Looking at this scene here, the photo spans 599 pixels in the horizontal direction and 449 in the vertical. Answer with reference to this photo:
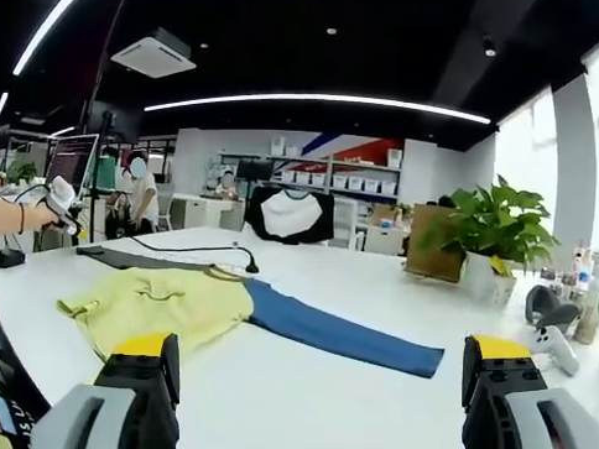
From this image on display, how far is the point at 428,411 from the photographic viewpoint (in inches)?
8.34

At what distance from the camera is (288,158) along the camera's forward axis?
548.8 centimetres

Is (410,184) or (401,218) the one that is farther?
(410,184)

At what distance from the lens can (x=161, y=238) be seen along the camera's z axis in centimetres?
92.1

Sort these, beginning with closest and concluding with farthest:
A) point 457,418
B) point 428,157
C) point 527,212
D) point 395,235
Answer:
1. point 457,418
2. point 527,212
3. point 395,235
4. point 428,157

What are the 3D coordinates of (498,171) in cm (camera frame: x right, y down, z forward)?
(311.1, -84.0, 317.9)

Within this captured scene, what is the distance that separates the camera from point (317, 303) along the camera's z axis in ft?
1.756

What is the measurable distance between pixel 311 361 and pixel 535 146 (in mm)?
3569

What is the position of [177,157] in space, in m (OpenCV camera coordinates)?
(-3.081, -1.646, 5.895)

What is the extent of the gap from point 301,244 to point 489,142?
424.9 cm

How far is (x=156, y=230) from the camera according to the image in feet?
7.669

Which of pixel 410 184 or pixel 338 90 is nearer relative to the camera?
pixel 338 90

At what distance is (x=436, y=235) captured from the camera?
72.1cm

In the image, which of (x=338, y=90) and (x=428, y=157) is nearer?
(x=338, y=90)

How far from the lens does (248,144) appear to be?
5.684 metres

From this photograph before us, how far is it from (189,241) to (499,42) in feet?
9.909

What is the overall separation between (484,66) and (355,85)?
1991 mm

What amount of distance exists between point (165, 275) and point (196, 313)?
0.675 ft

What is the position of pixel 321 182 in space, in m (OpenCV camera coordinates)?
(0.442, -0.869, 5.330)

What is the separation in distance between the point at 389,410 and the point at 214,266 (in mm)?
569

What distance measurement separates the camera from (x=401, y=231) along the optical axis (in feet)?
9.416

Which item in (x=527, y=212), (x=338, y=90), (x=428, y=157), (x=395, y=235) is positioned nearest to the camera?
(x=527, y=212)

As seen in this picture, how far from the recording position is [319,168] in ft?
17.513
